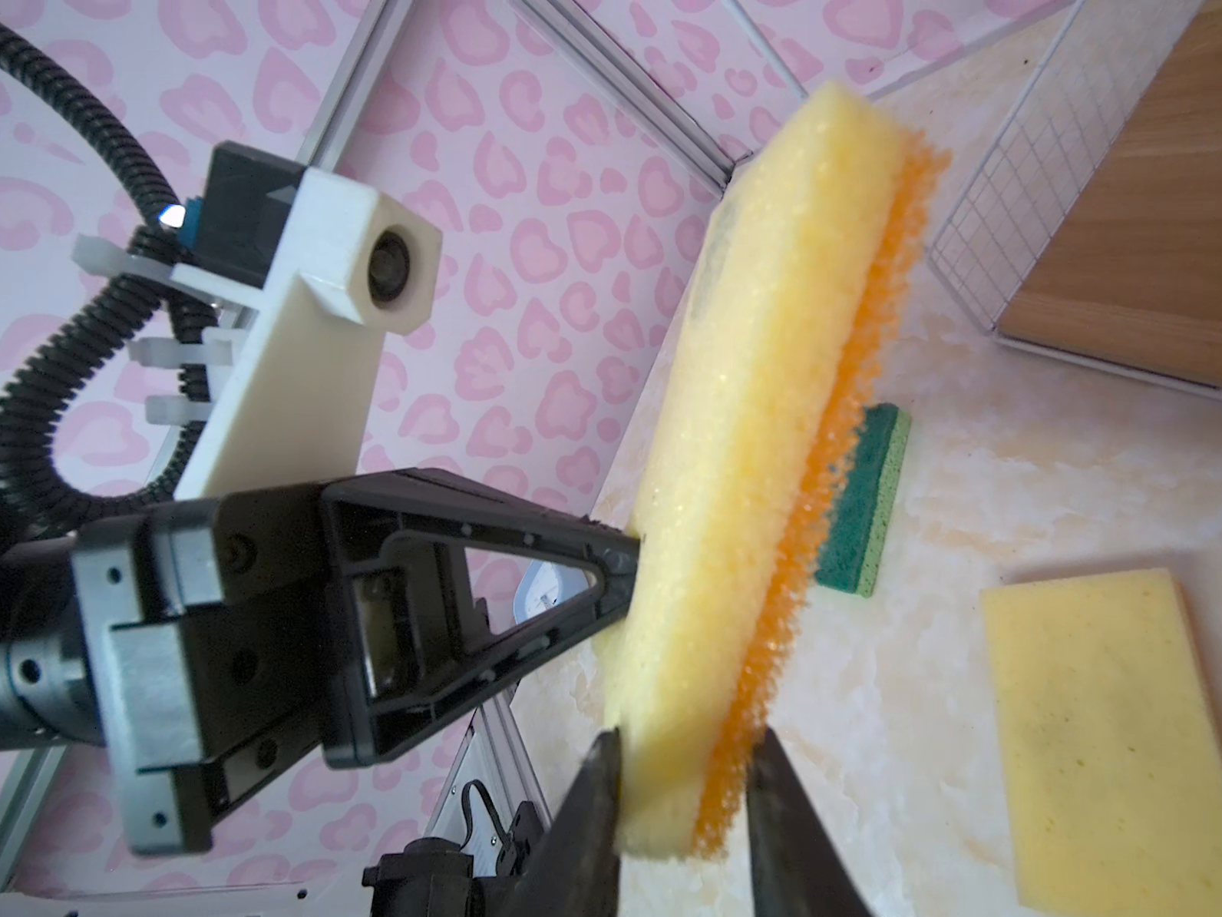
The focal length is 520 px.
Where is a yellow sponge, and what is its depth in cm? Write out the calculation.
Position in the image: (822, 213)
Endpoints: (618, 840), (859, 97)
Apparent size = √((859 − 618)² + (840 − 97)²) = 781 px
Actual size ≈ 10.9 cm
Distance from the camera = focal length × actual size / apparent size = 520 × 10.9 / 781 = 7.3 cm
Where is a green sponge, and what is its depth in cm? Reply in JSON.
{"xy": [863, 507], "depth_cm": 31.4}
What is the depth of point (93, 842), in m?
0.528
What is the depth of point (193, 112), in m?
0.479
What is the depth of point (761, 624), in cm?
7.9
